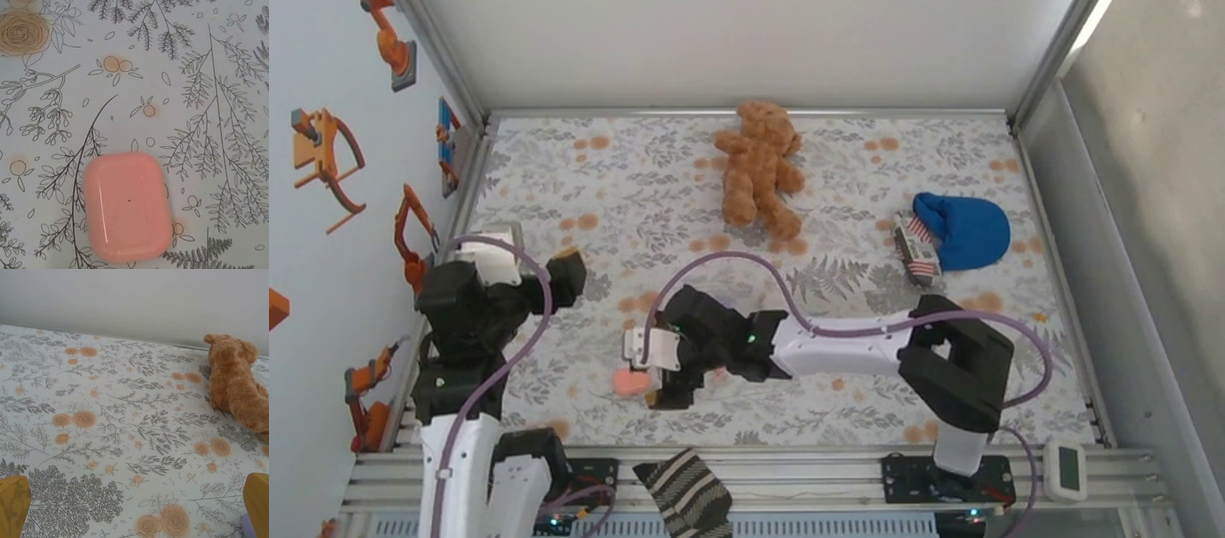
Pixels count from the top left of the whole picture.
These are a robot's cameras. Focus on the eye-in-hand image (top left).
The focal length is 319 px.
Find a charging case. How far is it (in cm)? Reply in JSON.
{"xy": [127, 205], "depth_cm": 16.8}
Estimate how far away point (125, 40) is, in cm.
22.8
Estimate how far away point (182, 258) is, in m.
0.18
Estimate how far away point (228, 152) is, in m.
0.21
